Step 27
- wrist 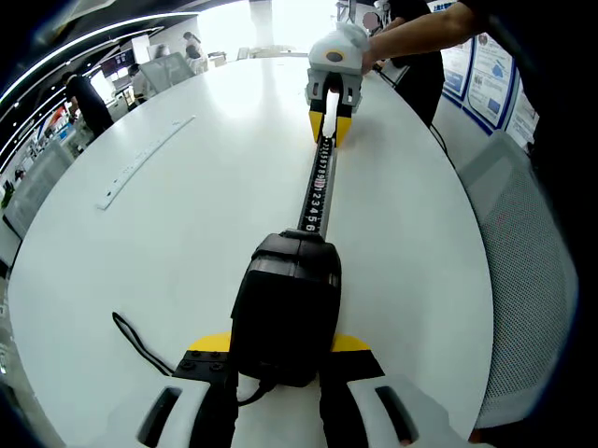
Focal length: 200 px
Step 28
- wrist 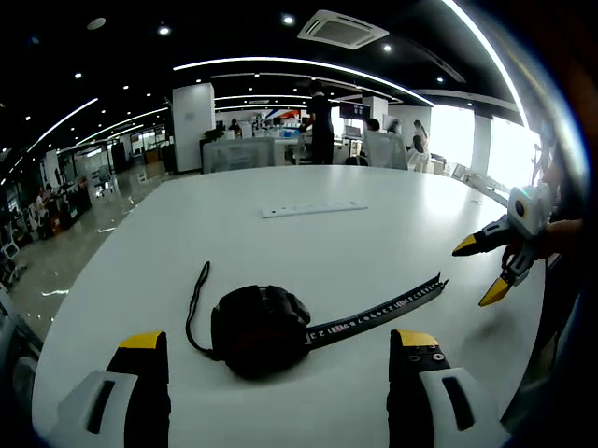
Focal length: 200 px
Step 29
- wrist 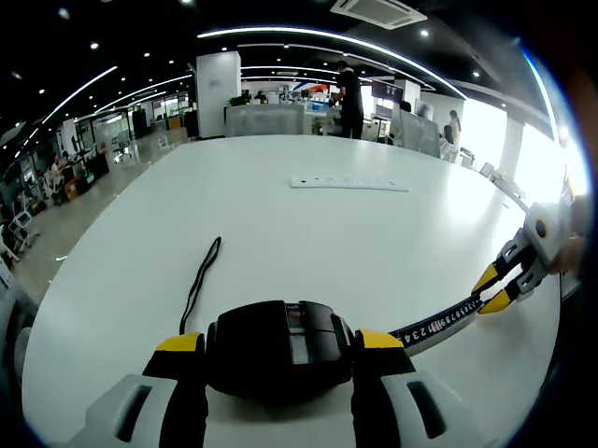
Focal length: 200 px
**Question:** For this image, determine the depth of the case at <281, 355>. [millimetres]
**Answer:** 67 mm, roughly.

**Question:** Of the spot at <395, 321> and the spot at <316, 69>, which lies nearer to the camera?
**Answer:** It looks like the spot at <395, 321> is nearer.

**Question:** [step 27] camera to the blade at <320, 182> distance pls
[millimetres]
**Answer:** Maybe 224 mm.

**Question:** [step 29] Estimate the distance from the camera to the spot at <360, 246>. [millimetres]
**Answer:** 248 mm, roughly.

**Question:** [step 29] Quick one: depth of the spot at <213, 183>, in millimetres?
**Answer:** Approximately 389 mm.

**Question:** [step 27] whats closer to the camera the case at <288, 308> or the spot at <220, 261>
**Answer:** The case at <288, 308>, by the look of it.

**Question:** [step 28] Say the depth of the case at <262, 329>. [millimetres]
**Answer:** Roughly 133 mm.

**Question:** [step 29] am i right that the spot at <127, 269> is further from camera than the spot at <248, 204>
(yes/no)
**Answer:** no

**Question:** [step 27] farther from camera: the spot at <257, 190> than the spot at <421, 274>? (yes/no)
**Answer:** yes

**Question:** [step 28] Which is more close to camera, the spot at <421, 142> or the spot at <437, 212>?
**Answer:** The closer one is the spot at <437, 212>.

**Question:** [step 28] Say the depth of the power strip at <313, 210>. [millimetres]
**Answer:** 485 mm, roughly.

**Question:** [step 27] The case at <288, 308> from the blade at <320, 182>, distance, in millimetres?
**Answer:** The distance is about 178 mm.

